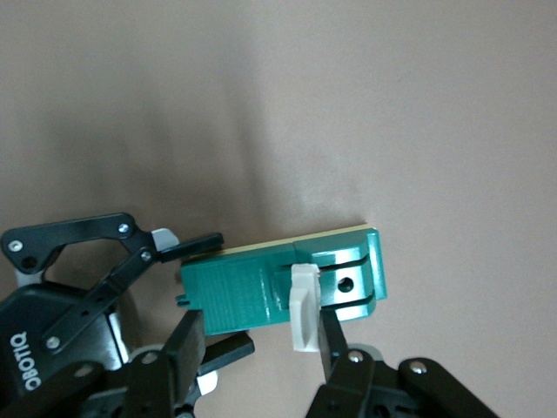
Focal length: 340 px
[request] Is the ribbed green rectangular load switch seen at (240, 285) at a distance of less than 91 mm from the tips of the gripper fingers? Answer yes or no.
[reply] yes
